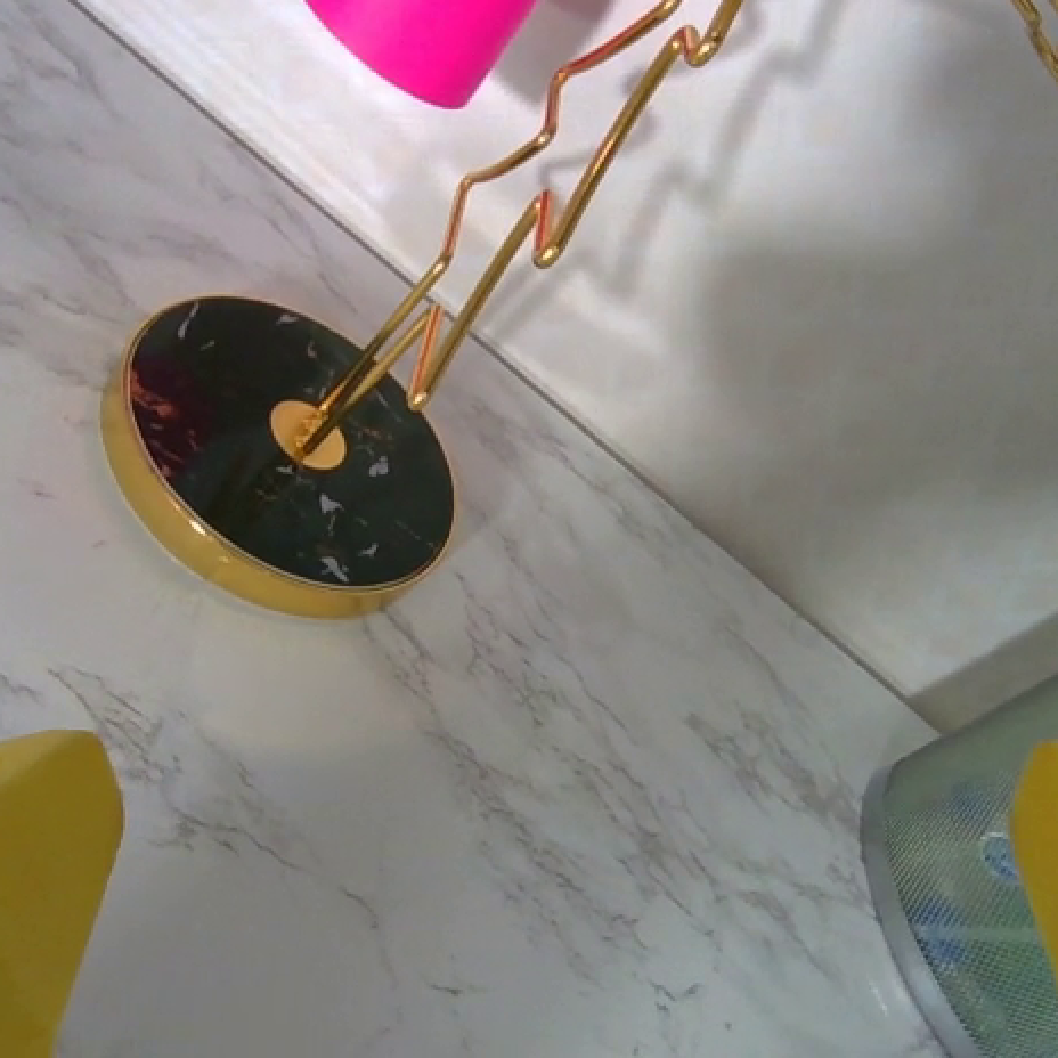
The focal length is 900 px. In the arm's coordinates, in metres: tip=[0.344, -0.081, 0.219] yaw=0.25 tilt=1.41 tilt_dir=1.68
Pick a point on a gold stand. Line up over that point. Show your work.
Gold stand: at (286, 475)
Spot straight below the gripper: below the image
Gap right in the image ≈ 0.008 m
Gap up in the image ≈ 0.220 m
Image right, in the arm's axes = (cos(yaw), sin(yaw)) = (cos(0.25), sin(0.25)) = (0.969, 0.247)
Image up, in the arm's axes = (-sin(yaw), cos(yaw)) = (-0.247, 0.969)
Move = gap right × image right + gap up × image up = 0.008 × (0.969, 0.247) + 0.220 × (-0.247, 0.969) = (-0.047, 0.215) m
New position = tip + move = (0.344, -0.081) + (-0.047, 0.215) = (0.297, 0.134) m
Length of the move = √((-0.047)² + 0.215²) = 0.220 m
Lined up already (within 0.02 m)? 0.220 ≥ 0.02, so no
